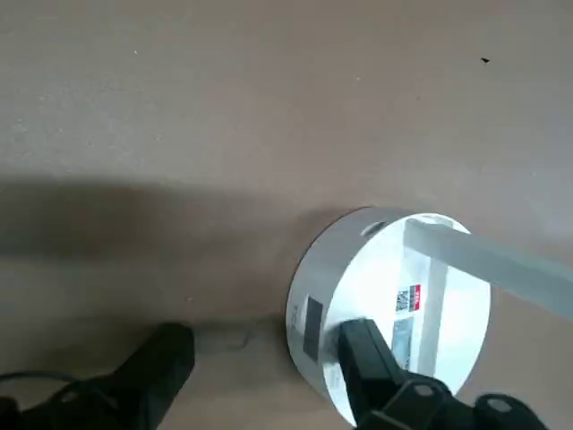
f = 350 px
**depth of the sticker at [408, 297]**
roughly 18.7 centimetres

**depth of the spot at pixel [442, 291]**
roughly 18.6 centimetres

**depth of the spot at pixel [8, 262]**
roughly 12.7 centimetres

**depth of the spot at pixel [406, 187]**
roughly 21.1 centimetres

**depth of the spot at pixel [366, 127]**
roughly 19.3 centimetres

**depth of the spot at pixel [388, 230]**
roughly 16.1 centimetres

